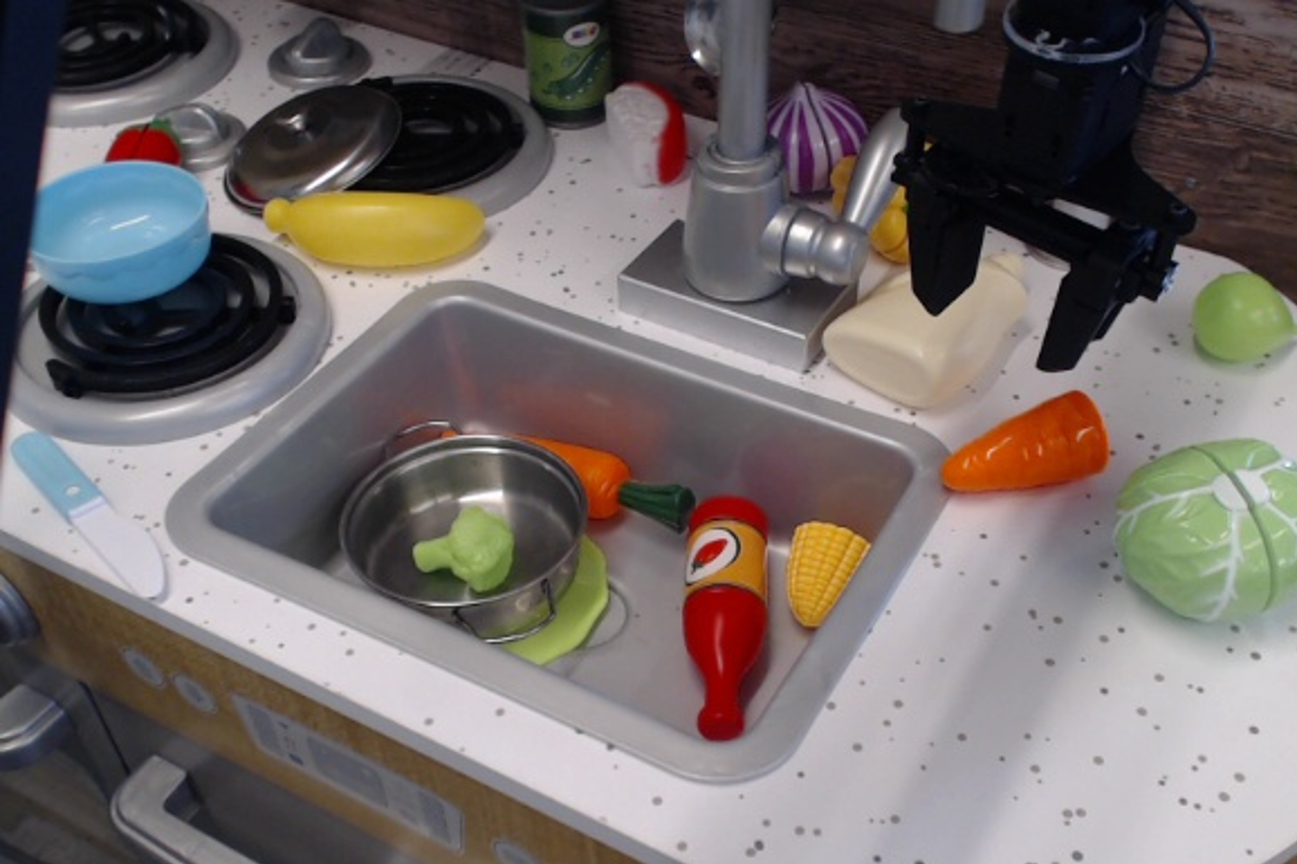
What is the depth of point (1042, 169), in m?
0.416
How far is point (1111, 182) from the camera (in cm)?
41.9
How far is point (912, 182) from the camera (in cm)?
44.8
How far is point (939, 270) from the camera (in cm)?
47.0
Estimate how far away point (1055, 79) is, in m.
0.395
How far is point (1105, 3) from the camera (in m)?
0.372
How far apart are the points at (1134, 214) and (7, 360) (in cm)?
33.7
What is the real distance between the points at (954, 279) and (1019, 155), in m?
0.073
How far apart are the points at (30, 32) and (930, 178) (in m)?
0.344
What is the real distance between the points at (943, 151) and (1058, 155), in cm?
4.9
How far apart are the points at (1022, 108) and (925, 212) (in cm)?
5.3
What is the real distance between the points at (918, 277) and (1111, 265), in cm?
7.5
